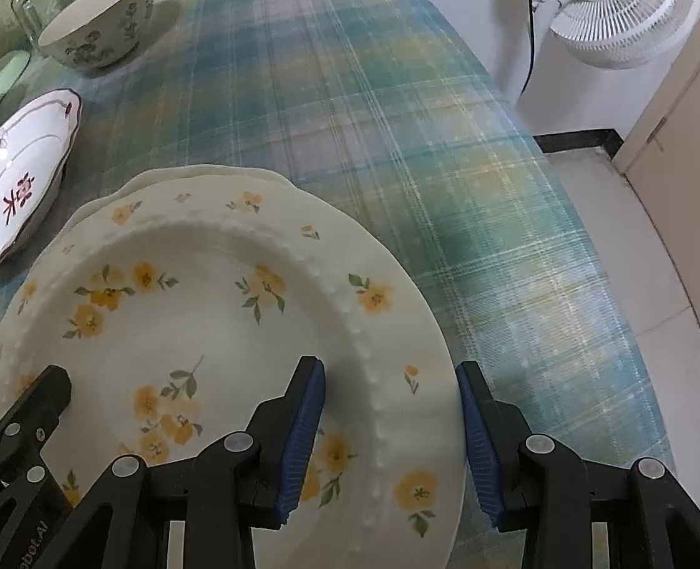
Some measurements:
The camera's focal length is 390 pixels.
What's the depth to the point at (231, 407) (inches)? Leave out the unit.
5.2
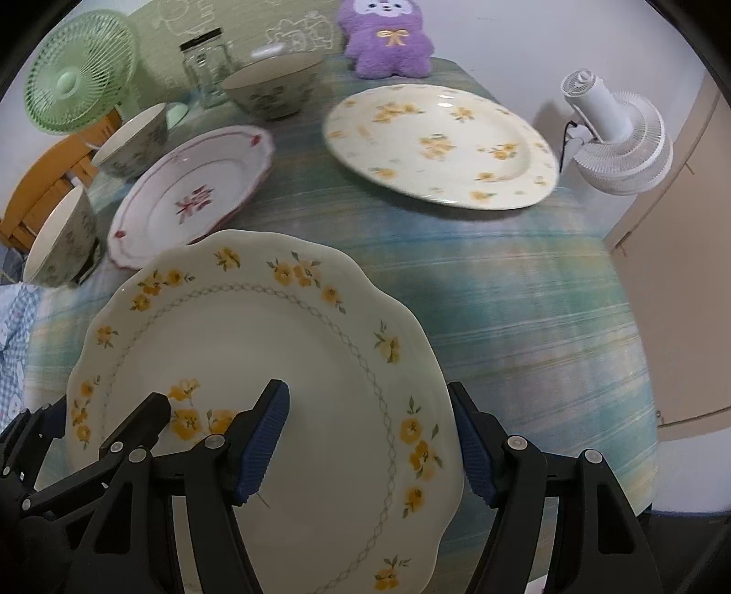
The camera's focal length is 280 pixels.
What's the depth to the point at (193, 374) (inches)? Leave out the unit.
5.1
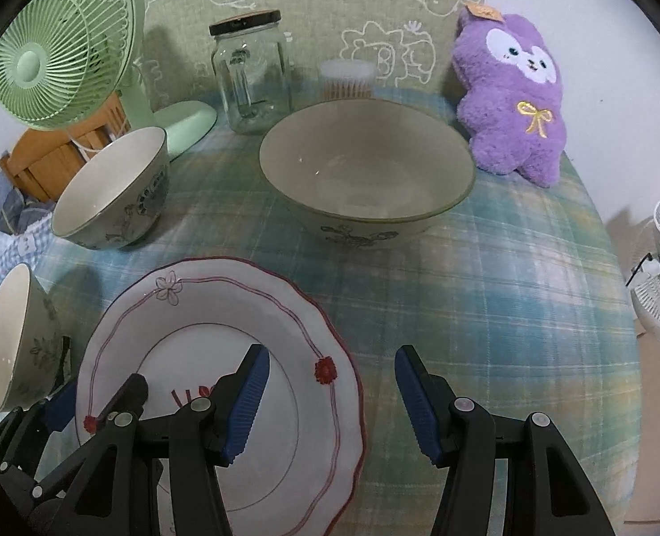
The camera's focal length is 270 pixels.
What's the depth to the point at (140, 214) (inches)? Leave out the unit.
6.5
